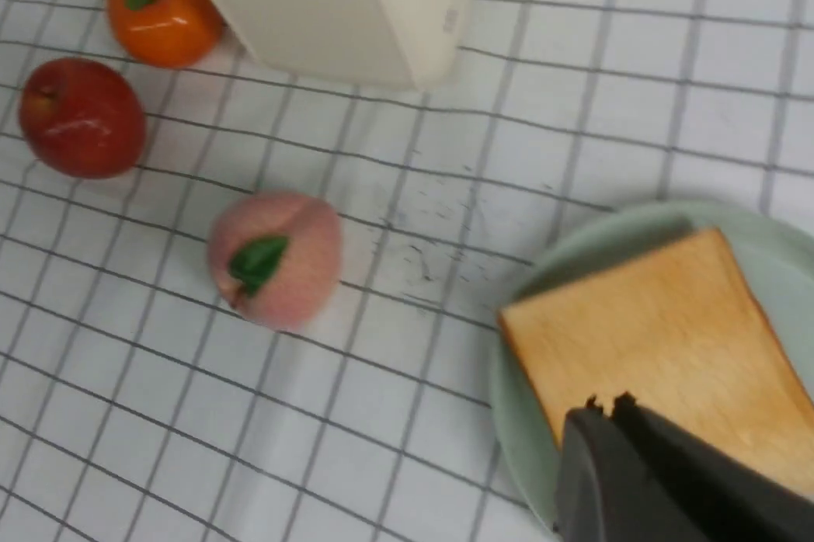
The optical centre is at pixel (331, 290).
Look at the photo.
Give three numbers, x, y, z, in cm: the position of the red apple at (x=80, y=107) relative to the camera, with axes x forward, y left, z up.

(44.7, 15.9, 11.5)

